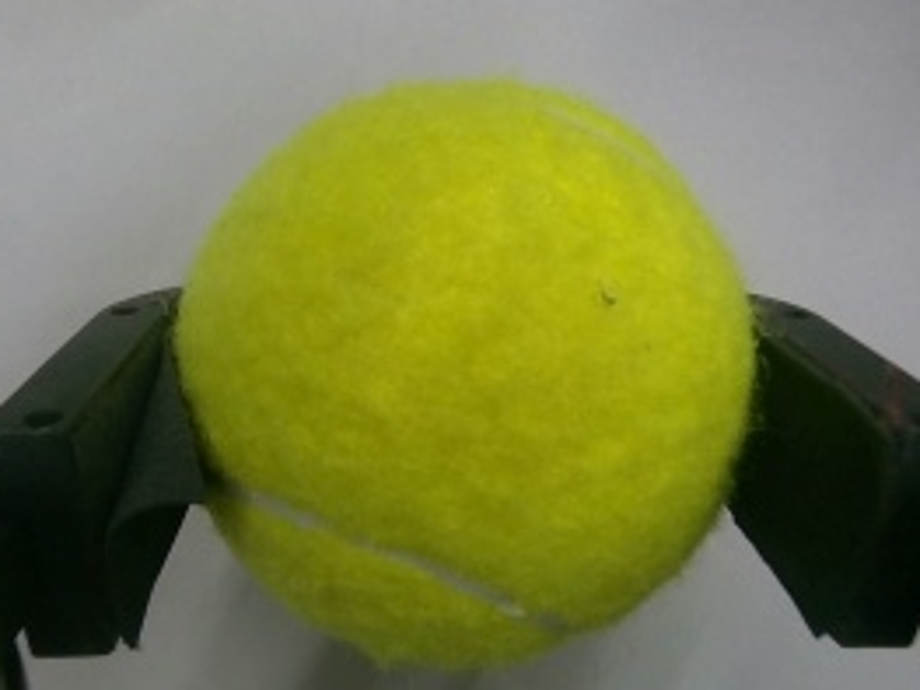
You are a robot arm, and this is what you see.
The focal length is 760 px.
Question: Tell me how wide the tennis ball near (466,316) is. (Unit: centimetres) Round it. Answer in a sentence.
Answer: I'd estimate 6 cm.

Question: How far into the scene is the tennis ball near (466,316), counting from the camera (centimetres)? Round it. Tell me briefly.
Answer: 7 cm.

